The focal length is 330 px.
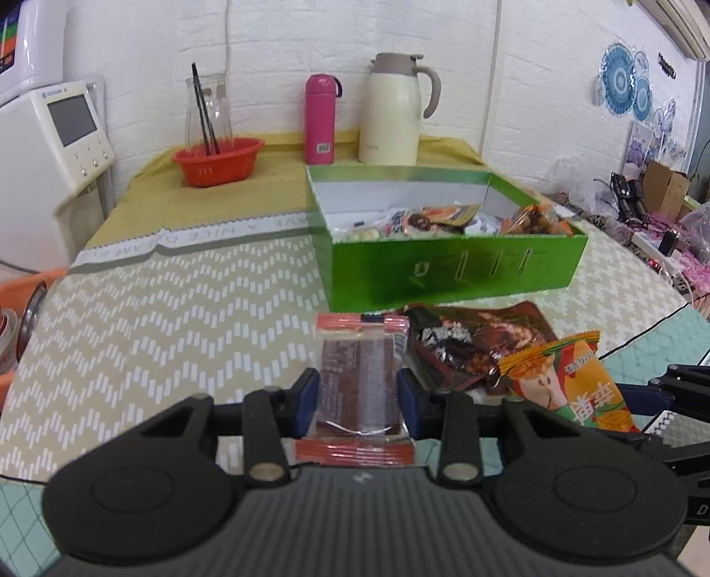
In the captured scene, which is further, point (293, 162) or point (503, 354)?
point (293, 162)

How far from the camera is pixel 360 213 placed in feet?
1.46

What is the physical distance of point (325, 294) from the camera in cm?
29.1

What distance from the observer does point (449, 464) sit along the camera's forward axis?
0.06m

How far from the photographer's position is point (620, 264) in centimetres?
41.0

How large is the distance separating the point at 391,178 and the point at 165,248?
0.30 m

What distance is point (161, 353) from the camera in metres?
0.22

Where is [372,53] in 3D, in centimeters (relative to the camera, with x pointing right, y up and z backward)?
(1.5, 55.4, -61.1)

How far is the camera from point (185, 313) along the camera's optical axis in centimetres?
26.2

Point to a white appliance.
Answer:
[49, 138]

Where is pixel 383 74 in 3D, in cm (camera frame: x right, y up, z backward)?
(3.6, 45.6, -57.3)

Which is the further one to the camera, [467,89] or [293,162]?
[467,89]

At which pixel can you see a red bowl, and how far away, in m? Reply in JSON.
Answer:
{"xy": [217, 161], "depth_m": 0.495}

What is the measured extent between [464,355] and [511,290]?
0.12 meters

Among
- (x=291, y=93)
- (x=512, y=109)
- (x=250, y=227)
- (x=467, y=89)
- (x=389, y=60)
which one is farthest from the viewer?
(x=512, y=109)

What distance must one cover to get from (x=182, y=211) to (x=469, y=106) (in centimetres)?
75.0

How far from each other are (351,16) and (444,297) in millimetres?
676

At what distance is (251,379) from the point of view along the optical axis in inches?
8.49

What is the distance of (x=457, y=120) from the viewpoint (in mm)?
775

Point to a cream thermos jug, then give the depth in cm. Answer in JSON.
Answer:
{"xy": [392, 110], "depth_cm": 60.9}

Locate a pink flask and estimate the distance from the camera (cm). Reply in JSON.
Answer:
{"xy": [320, 120], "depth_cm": 60.9}
